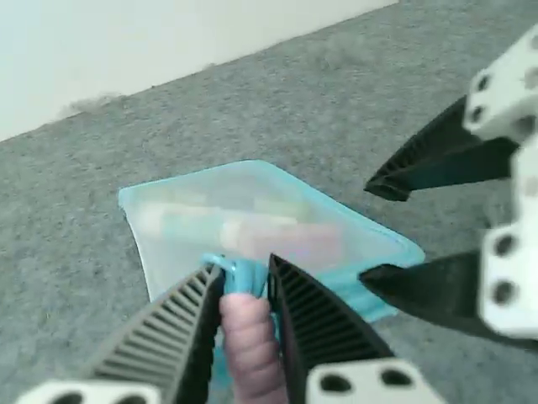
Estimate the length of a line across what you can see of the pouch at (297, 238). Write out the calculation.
True size: about 22.7 cm
Opposite edges: (128, 222), (423, 251)
Apparent size = sqrt((423 - 128)^2 + (251 - 222)^2) = 296 px
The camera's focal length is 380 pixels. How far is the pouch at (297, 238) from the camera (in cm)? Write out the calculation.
Depth = focal length * true size / apparent size = 380 * 22.7 / 296 = 29.1 cm
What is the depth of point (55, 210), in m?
0.329
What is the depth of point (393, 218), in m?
0.293
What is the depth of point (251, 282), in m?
0.106
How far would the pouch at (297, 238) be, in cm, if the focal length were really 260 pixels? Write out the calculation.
Depth = focal length * true size / apparent size = 260 * 22.7 / 296 = 19.9 cm
